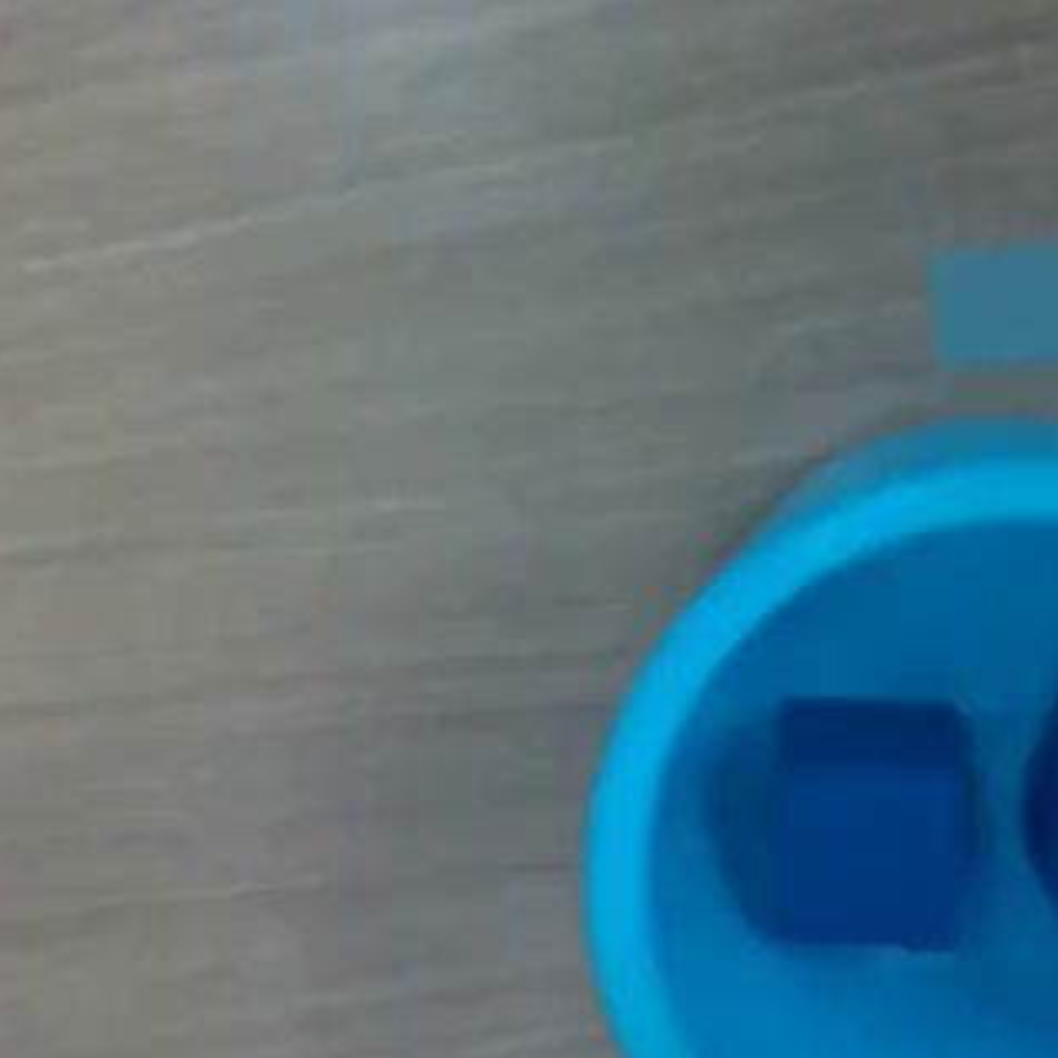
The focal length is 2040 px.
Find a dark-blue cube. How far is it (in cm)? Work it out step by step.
Position in the image: (868, 828)
Edge pixels: (864, 947), (875, 706)
Size in the image = √((875 - 864)² + (947 - 706)²) = 241 px
Actual size ≈ 3.3 cm
Distance from the camera = focal length × actual size / size in the image = 2040 × 3.3 / 241 = 27.9 cm
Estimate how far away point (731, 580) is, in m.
0.225
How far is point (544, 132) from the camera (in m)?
0.290
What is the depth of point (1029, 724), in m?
0.293
